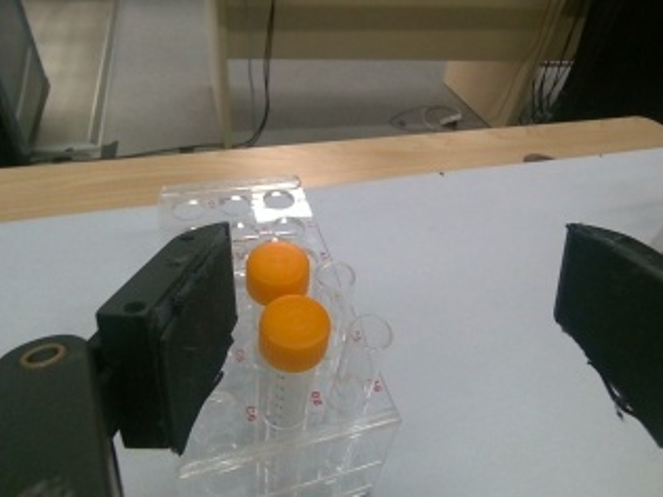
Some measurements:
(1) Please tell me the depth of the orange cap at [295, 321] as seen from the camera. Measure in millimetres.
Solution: It's roughly 132 mm from the lens.
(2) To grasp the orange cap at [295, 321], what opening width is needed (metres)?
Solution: Probably around 0.020 m.
